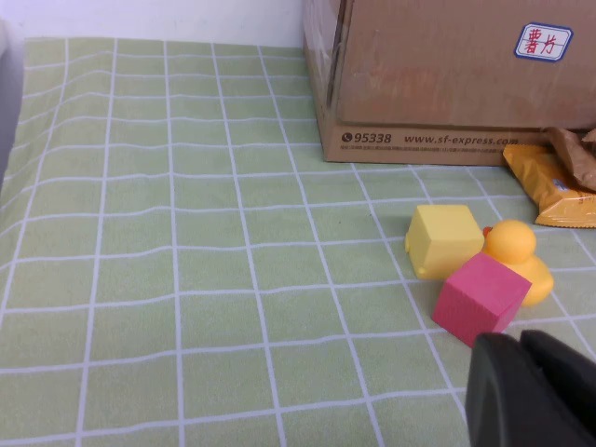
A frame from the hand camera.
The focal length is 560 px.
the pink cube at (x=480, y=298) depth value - 0.318 meters
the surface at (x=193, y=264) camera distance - 0.361 meters
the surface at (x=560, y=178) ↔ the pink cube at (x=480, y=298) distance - 0.169 meters
